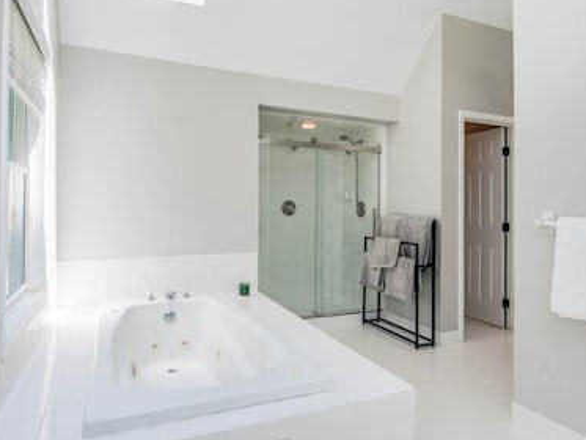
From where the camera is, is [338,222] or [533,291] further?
[338,222]

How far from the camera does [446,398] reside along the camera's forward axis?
2.61 metres

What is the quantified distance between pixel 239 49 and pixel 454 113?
183 cm

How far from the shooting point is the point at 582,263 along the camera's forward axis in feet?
6.01

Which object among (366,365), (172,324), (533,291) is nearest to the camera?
(366,365)

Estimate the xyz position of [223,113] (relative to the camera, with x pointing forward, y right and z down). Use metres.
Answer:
(3.15, -0.51, -0.80)

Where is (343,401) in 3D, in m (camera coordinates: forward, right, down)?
(1.53, 0.18, 0.64)

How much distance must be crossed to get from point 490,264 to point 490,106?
1.56 m

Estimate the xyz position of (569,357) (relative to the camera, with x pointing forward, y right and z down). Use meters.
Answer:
(2.01, 1.33, 0.66)

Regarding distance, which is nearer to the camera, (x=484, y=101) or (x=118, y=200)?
(x=118, y=200)

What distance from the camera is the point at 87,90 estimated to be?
281 cm

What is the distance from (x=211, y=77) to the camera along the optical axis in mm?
3098

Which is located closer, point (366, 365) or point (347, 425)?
point (347, 425)

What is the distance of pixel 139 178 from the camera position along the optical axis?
2935 mm

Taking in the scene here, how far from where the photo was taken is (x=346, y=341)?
3608mm

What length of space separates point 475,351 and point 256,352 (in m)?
2.09

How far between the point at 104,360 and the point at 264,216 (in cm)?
209

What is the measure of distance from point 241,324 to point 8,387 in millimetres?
1128

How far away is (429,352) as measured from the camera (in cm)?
336

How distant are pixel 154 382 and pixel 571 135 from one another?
8.28ft

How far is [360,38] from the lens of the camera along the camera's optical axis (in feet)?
10.7

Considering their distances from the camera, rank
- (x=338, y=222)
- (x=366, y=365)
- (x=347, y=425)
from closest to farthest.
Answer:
1. (x=347, y=425)
2. (x=366, y=365)
3. (x=338, y=222)

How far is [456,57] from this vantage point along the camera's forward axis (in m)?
3.40
